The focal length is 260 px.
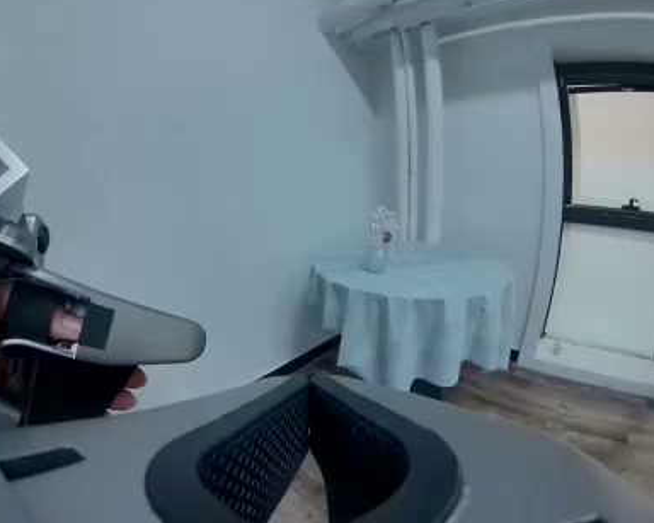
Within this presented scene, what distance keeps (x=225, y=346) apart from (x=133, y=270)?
524mm

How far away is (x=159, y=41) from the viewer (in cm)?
65.1

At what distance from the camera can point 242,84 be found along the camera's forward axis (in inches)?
36.69

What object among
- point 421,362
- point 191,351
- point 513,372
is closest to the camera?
point 191,351

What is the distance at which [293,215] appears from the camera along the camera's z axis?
4.127 ft

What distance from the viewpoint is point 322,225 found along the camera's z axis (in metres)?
1.411

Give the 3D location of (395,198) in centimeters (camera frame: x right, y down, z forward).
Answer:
(40.7, -36.6, 146.7)

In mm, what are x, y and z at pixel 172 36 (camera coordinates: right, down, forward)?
(-575, -852, 679)

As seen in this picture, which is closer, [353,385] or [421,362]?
[353,385]

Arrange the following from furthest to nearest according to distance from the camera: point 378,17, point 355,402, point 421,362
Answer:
point 378,17
point 421,362
point 355,402

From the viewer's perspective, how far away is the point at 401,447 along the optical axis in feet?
0.184

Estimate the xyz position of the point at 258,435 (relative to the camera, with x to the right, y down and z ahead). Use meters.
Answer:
(-0.020, 0.053, 0.069)

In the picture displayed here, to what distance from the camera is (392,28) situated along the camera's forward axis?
1134mm

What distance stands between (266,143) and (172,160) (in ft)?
1.408

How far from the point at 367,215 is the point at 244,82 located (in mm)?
1083

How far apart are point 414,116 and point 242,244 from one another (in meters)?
1.136

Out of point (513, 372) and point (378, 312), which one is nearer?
point (378, 312)

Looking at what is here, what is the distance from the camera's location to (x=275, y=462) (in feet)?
0.251

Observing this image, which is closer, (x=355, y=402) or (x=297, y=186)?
(x=355, y=402)

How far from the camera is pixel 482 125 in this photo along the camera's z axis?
1.215 meters

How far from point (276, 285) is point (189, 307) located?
430 millimetres

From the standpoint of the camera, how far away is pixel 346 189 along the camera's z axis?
1.510 m

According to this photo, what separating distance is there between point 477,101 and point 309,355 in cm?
176.4
